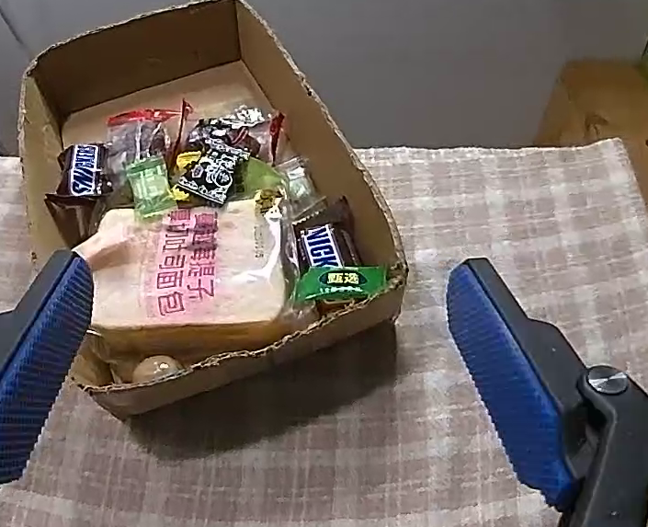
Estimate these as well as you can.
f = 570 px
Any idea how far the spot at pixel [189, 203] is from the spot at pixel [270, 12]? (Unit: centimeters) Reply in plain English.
Best guess: 48.4cm.

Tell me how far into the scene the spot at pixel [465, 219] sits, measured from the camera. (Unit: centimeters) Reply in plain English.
Roughly 35.0cm from the viewpoint.

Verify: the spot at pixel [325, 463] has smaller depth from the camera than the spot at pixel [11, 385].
no

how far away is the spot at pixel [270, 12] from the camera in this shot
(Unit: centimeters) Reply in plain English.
Looks like 69.4cm.

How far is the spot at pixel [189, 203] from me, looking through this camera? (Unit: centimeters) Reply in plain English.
About 31.2cm from the camera.

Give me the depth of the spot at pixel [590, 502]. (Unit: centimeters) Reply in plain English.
Estimated at 6.4cm.

